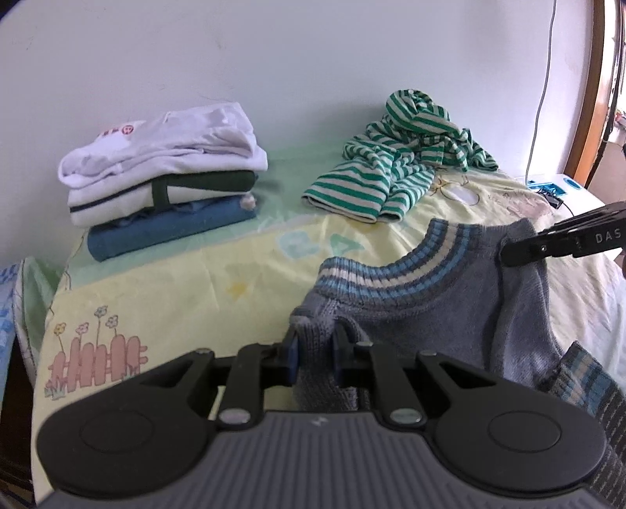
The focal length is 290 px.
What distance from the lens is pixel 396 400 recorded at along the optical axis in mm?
65

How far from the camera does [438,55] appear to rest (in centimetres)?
48.6

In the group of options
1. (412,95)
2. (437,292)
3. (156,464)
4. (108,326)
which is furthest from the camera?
(412,95)

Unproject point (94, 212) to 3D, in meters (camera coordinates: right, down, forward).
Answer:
(-0.252, -0.054, 0.247)

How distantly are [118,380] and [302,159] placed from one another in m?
0.43

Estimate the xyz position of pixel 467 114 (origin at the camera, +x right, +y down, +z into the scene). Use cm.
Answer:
(37.3, -37.7, 61.6)

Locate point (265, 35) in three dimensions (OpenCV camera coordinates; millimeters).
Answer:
(-92, -364, 363)

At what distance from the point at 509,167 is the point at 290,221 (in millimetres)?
865

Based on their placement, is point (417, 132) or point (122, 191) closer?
point (122, 191)

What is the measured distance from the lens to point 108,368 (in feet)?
0.63

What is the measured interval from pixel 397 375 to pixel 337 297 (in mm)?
88

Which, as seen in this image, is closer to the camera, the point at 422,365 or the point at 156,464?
the point at 156,464

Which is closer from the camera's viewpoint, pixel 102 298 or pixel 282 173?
pixel 102 298

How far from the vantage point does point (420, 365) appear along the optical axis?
3.37 inches

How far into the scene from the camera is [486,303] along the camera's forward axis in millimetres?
190

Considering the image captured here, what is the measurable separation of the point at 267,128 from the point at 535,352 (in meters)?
0.50

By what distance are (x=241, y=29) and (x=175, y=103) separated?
0.526ft

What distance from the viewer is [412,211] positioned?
1.229 ft

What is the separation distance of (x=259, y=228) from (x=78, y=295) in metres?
0.24

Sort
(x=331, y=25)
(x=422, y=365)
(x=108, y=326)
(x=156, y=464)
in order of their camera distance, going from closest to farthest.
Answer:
(x=156, y=464), (x=422, y=365), (x=108, y=326), (x=331, y=25)

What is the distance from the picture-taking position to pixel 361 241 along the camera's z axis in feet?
1.07

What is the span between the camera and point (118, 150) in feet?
0.86

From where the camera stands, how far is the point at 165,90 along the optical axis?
0.35 m
